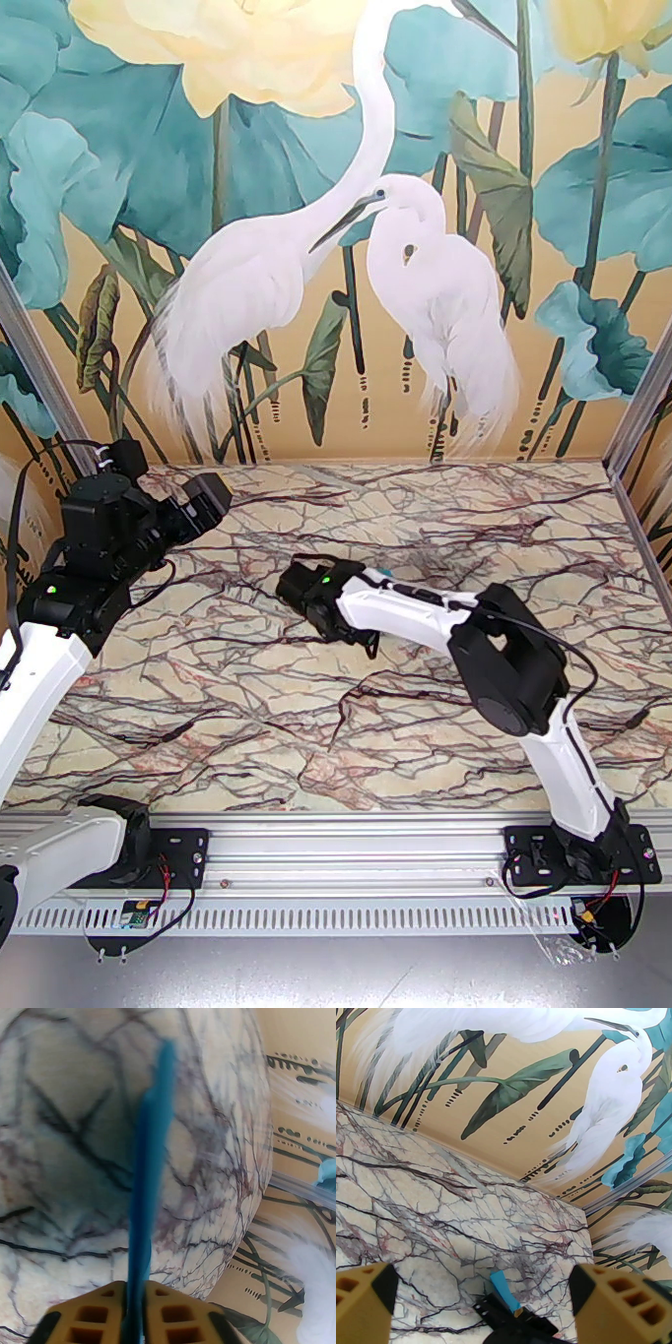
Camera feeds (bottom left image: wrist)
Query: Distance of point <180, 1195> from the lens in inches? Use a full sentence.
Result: The depth at point <180, 1195> is 8.1 inches.
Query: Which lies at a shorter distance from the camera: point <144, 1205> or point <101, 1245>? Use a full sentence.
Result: Of point <101, 1245> and point <144, 1205>, the one nearer the lens is point <101, 1245>.
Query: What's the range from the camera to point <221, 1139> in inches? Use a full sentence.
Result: From where the picture was taken, point <221, 1139> is about 9.6 inches away.
